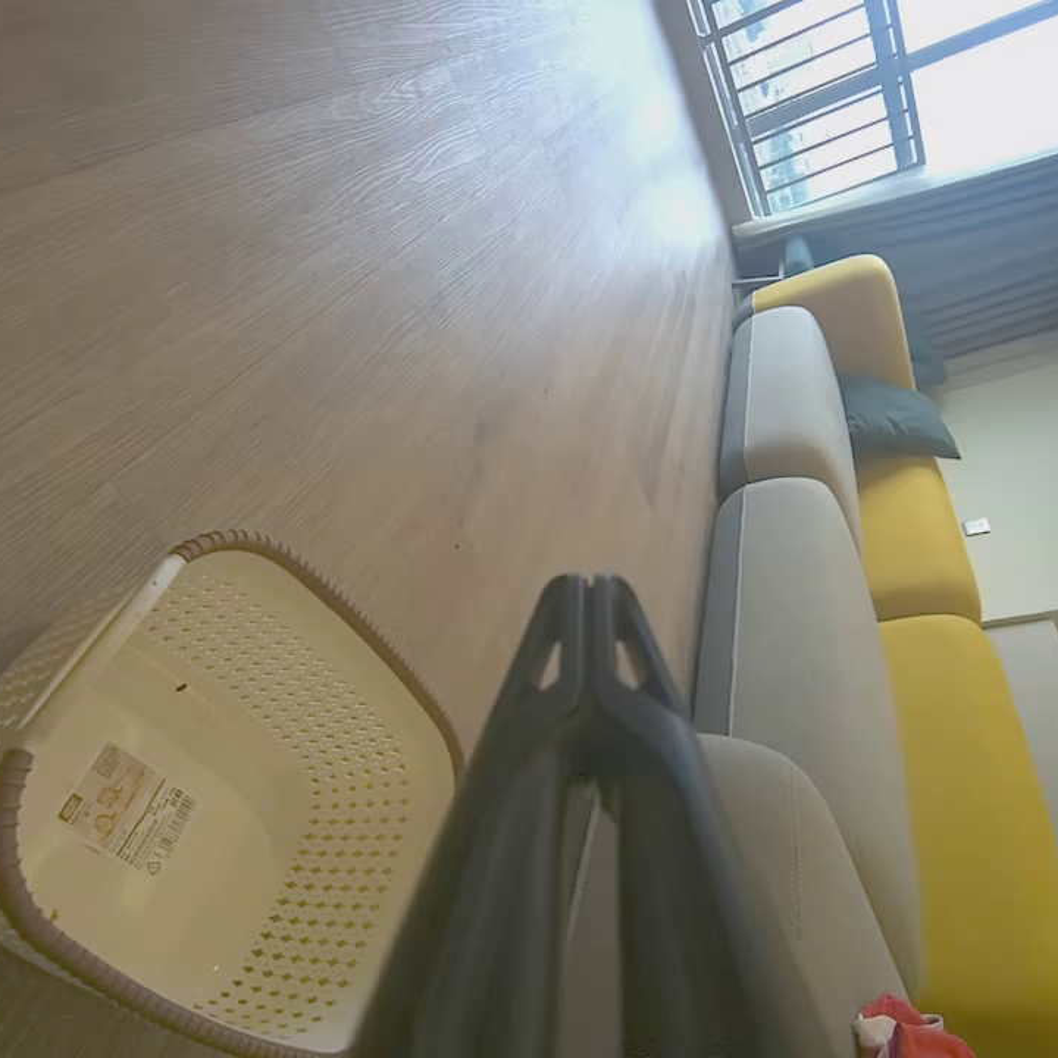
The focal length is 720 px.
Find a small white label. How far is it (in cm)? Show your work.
Location: (127, 810)
Endpoints: (83, 780), (177, 843)
Span in pixels = √((177 − 83)² + (843 − 780)²) = 113 px
Actual span ≈ 7.5 cm
Distance = focal length × actual span ÷ span in pixels = 720 × 7.5 ÷ 113 = 47.8 cm
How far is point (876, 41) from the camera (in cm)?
334.8
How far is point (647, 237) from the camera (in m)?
2.11
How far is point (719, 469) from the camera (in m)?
2.20
